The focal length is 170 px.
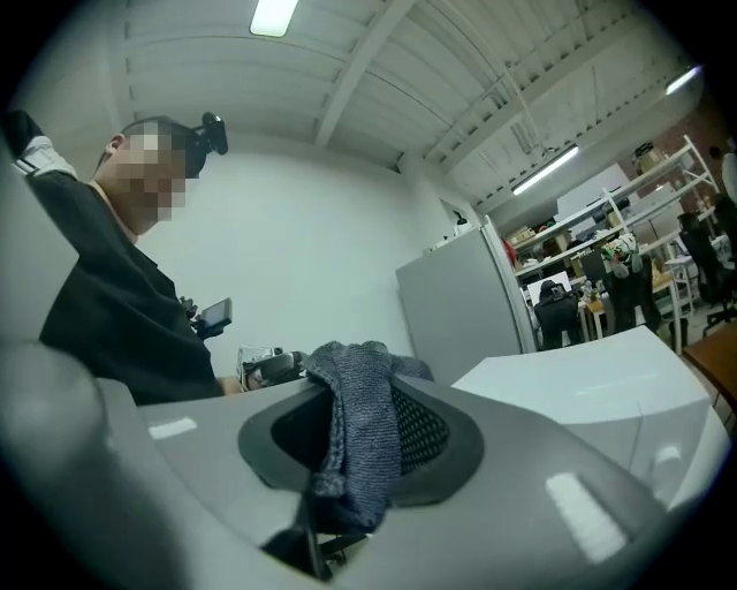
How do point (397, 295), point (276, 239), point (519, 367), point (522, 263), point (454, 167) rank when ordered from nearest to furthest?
point (519, 367), point (276, 239), point (397, 295), point (454, 167), point (522, 263)

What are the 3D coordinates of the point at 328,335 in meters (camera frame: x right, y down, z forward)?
(-0.171, 0.201, 0.787)

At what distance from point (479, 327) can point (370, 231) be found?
2.819 ft

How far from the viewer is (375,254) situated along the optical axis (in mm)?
1084

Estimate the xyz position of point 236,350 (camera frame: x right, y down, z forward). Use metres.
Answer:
(-0.512, 0.232, 0.582)

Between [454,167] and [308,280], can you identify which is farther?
[454,167]

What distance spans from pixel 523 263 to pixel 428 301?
2662mm

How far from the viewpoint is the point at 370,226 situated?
3.735ft

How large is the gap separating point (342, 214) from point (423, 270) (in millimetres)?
621

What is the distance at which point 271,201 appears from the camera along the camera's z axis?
84.6 centimetres

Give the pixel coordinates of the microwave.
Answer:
(598, 379)

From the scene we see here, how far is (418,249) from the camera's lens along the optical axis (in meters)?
1.32

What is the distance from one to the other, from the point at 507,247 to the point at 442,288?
387mm

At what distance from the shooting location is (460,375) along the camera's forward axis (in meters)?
0.68

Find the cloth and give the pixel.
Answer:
[359,421]

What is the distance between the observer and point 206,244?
62.9cm

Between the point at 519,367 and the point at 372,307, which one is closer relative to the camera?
the point at 519,367

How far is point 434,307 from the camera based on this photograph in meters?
0.79

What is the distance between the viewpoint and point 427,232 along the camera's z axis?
140.6 cm
